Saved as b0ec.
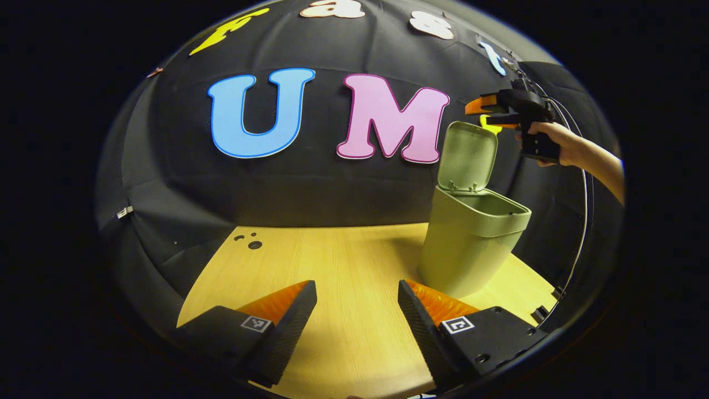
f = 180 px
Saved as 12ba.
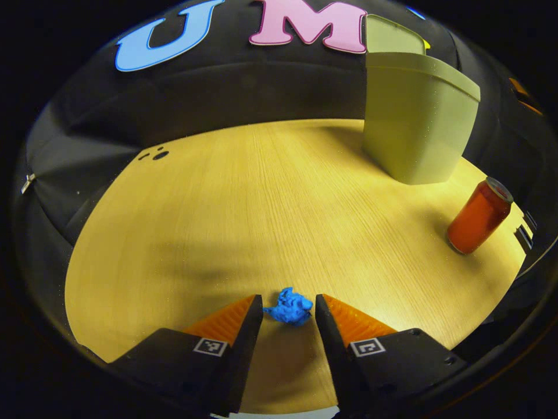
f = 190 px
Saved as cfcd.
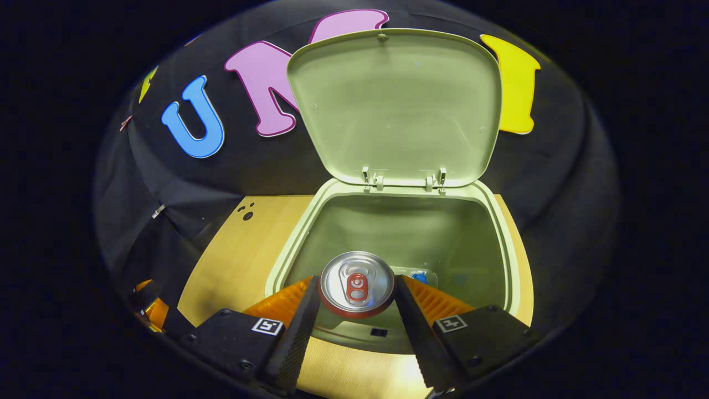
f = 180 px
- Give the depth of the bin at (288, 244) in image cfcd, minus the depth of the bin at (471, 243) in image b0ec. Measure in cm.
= -13
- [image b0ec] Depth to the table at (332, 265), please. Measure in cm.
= 48
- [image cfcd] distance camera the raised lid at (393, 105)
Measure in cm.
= 13
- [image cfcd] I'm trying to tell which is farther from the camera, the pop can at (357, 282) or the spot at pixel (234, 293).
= spot at pixel (234, 293)
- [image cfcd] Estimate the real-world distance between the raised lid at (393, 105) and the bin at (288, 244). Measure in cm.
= 17
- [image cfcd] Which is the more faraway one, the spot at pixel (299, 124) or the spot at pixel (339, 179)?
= spot at pixel (299, 124)
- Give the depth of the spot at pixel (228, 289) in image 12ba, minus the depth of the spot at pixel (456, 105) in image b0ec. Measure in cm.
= -28
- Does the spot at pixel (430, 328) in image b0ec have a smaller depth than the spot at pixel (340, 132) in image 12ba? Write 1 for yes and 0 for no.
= 1
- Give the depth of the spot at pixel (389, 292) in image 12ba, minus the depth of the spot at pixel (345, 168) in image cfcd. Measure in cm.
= -6
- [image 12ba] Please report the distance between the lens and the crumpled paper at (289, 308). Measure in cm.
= 14
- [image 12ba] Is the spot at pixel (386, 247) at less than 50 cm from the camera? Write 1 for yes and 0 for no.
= 1
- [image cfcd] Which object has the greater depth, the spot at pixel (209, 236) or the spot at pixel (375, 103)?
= spot at pixel (209, 236)
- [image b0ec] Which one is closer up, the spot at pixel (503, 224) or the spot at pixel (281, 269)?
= spot at pixel (503, 224)
